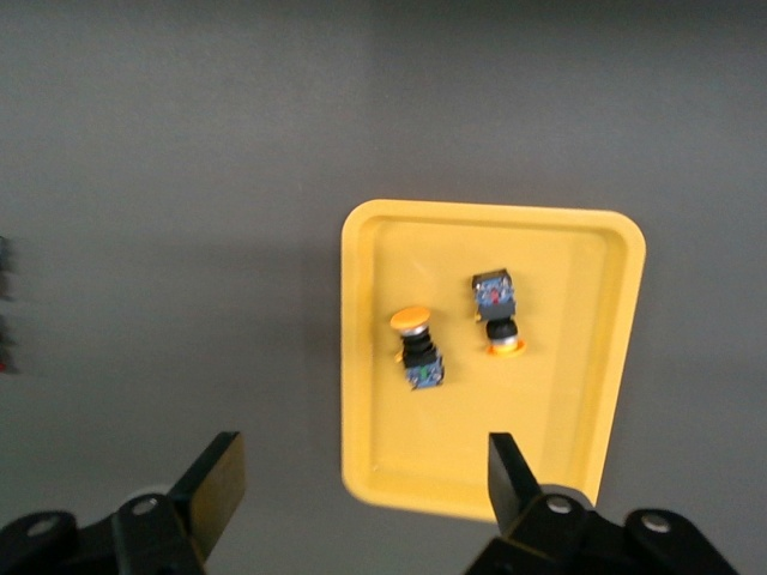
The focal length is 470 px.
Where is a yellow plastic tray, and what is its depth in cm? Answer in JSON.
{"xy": [414, 452], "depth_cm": 51.7}
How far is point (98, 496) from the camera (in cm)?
61.8
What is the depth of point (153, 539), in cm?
9.4
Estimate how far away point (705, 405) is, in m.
0.449
